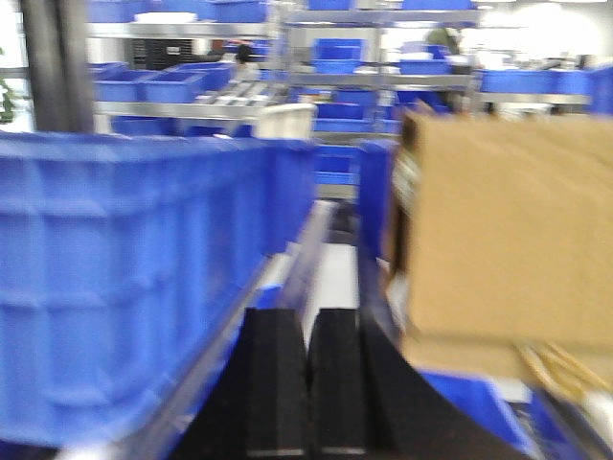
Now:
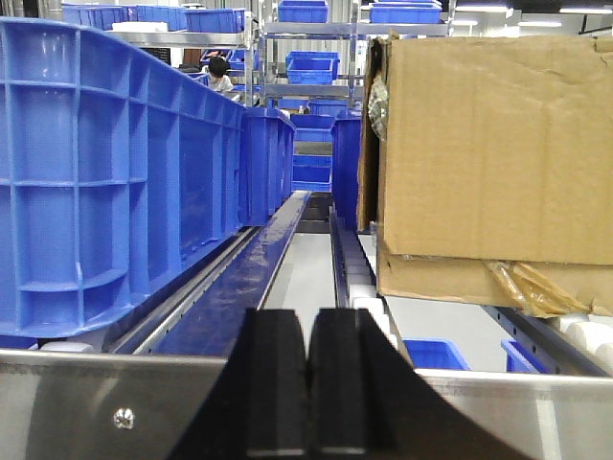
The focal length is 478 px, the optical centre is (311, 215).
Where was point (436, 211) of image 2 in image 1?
[465, 292]
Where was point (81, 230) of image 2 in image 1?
[110, 341]
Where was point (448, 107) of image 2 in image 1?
[479, 188]
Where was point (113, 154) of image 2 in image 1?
[140, 258]
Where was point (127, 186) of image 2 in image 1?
[154, 285]
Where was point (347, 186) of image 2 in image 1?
[372, 215]
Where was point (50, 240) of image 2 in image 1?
[80, 353]
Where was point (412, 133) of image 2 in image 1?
[441, 213]
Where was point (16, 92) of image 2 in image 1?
[45, 218]
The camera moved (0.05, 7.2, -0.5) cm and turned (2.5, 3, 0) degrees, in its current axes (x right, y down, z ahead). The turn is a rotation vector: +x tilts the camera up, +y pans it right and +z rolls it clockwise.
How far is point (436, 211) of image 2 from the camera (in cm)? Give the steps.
Match in image 1: (465, 292)
Lens distortion: small
With the camera's turn undone = (465, 292) rotated by (-2.5, -3, 0) degrees = (439, 312)
Shift in y = 312 - 211 = 101 px
Pixels from centre = 312 - 215 = 97 px
Depth = (focal length × move down - pixels from centre × move ahead) / shift = (478 × 7.2 - 97 × (-0.5)) / 101 = (3441.6 - (-48.5)) / 101 = 3490.1 / 101 = 34.6 cm
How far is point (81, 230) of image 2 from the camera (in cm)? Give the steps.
Match in image 1: (110, 341)
Lens distortion: small
With the camera's turn undone = (110, 341) rotated by (-2.5, -3, 0) degrees = (77, 367)
Shift in y = 367 - 230 = 137 px
Pixels from centre = 367 - 215 = 152 px
Depth = (focal length × move down - pixels from centre × move ahead) / shift = (478 × 7.2 - 152 × (-0.5)) / 137 = (3441.6 - (-76)) / 137 = 3517.6 / 137 = 25.7 cm
